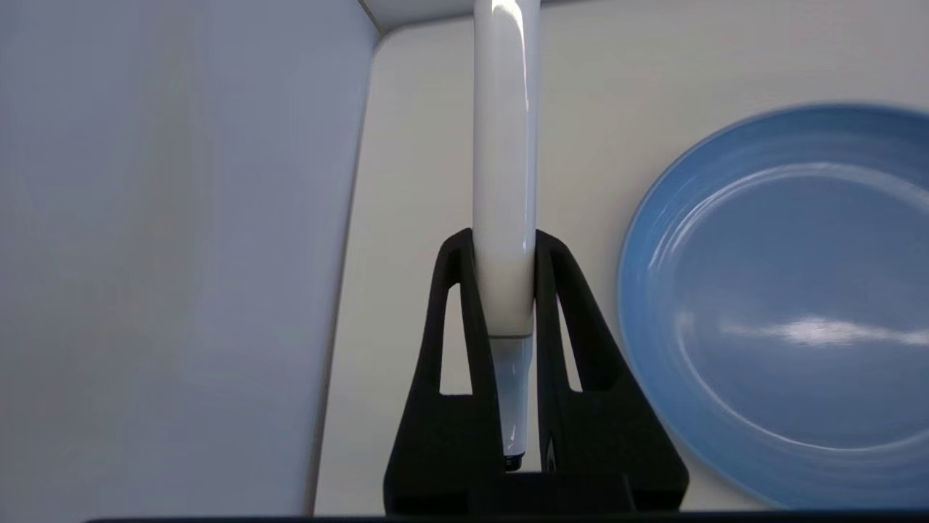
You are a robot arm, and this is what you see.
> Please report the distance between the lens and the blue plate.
~25.4 cm
